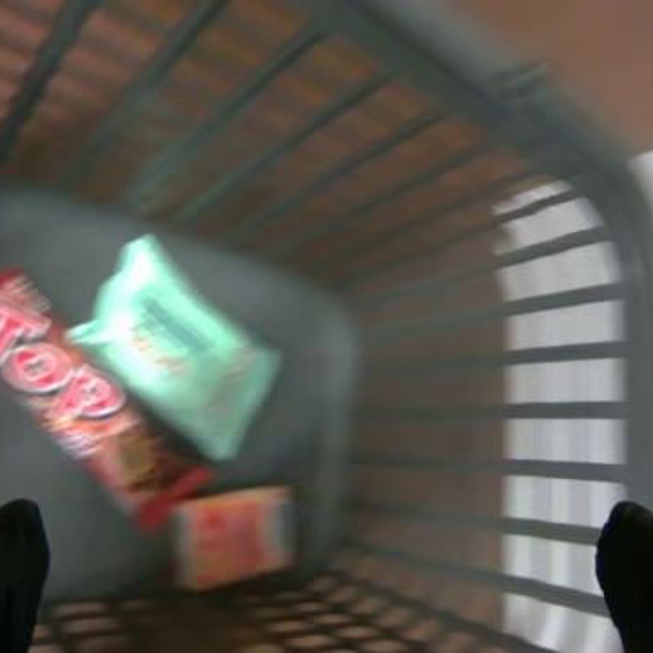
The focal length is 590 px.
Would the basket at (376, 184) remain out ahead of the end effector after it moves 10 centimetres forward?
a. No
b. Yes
b
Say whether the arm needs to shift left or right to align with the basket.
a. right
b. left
a
